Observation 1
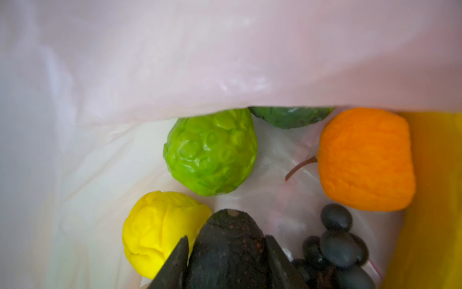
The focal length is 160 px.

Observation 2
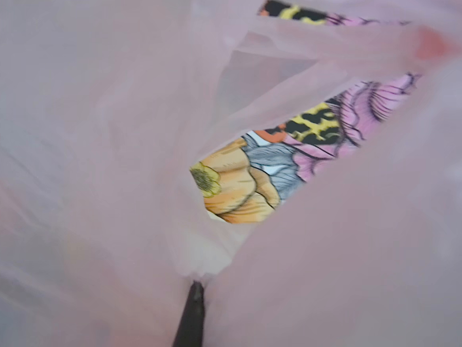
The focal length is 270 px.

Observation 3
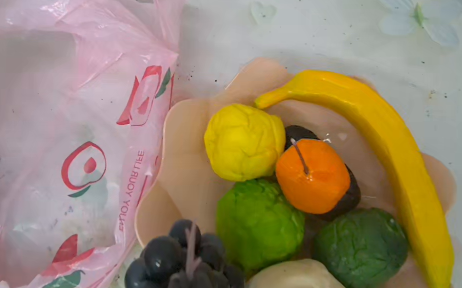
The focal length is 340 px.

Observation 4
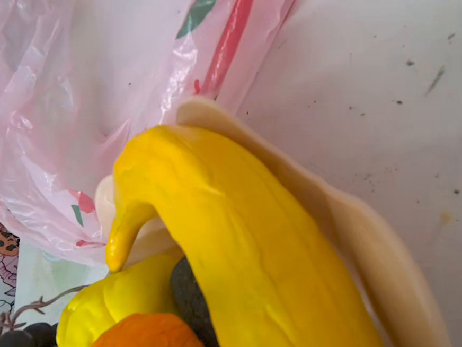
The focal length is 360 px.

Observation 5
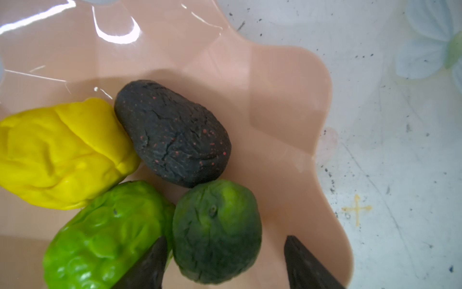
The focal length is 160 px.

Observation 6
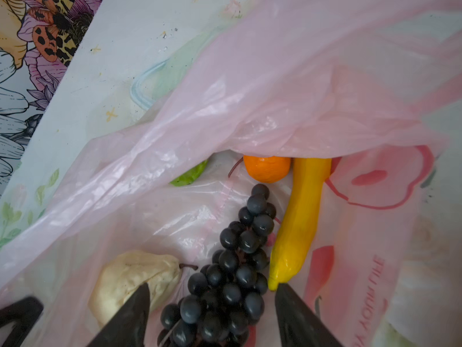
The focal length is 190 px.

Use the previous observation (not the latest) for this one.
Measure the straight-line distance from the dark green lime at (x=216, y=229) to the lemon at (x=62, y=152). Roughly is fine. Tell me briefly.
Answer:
91 millimetres
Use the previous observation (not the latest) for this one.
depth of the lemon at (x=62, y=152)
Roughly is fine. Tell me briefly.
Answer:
Depth: 87 millimetres.
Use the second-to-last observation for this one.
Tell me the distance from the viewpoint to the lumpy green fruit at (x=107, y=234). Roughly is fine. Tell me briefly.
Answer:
Close to 82 millimetres.
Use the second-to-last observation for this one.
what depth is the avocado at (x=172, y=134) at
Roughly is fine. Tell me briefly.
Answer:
Around 97 millimetres.
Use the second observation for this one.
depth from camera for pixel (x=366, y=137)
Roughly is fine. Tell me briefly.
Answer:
About 257 millimetres.
